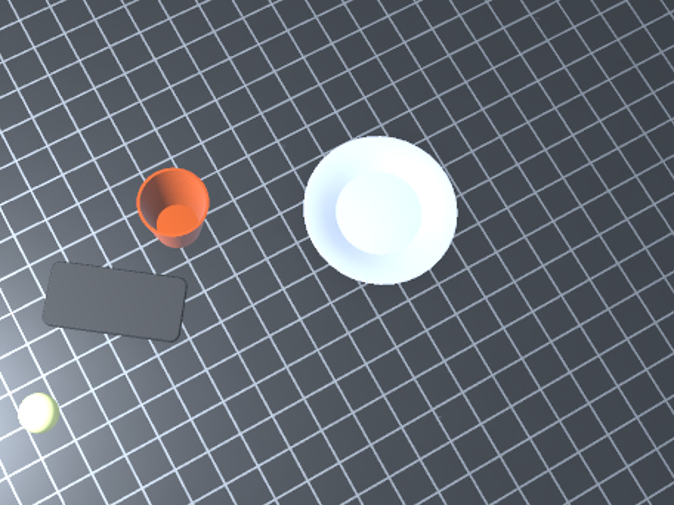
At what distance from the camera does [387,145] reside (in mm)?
1229

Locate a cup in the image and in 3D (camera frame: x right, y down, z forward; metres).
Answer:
(173, 205), at (-0.188, -0.053, 1.200)

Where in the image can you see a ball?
(39,412)

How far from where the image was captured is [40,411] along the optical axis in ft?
3.586

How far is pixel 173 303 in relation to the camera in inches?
45.99

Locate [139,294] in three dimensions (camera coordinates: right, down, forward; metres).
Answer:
(-0.220, 0.047, 1.167)

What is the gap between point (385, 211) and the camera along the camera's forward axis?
1222mm

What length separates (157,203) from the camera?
1170 millimetres

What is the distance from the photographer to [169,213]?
1197mm

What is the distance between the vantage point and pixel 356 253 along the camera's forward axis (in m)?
1.203

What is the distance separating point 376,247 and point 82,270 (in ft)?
1.096

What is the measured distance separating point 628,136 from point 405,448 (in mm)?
466

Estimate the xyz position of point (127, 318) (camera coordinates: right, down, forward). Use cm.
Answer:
(-23.2, 7.3, 115.9)

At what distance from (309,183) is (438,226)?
156 millimetres

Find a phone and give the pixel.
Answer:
(114,301)

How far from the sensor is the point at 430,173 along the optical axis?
122.7 centimetres

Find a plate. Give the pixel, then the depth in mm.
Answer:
(380, 210), 1222 mm

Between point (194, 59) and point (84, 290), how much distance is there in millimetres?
307
